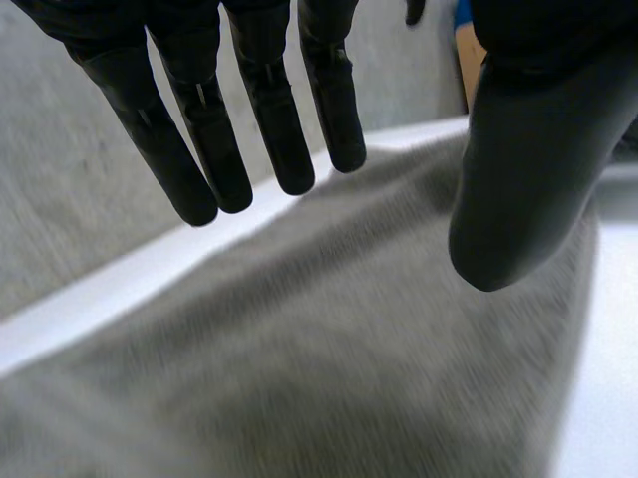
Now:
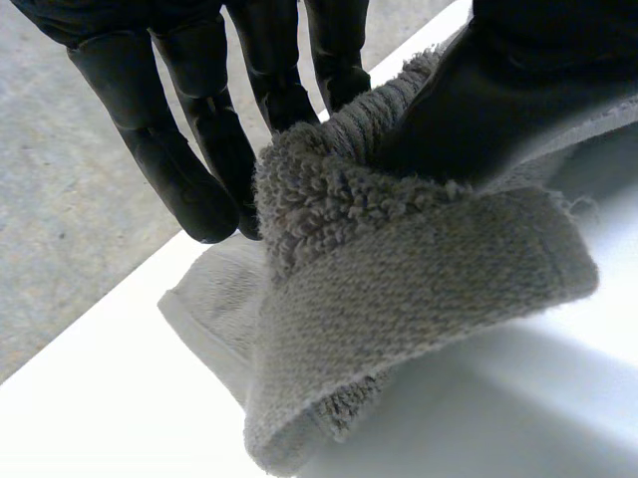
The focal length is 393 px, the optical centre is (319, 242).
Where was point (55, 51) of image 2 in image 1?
out of view
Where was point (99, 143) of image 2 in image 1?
out of view
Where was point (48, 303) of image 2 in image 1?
out of view
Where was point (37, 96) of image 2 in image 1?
out of view
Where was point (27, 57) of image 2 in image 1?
out of view
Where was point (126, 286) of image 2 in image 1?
out of view
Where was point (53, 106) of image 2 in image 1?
out of view
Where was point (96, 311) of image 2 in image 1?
out of view
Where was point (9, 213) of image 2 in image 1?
out of view
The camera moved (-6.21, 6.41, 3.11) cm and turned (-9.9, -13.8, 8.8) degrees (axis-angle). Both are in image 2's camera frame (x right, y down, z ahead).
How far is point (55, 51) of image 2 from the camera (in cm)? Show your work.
Match in image 1: out of view, so can't triangulate
Depth ~ 49.9 cm
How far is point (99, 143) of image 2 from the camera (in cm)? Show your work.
Match in image 1: out of view, so can't triangulate
Depth ~ 53.7 cm
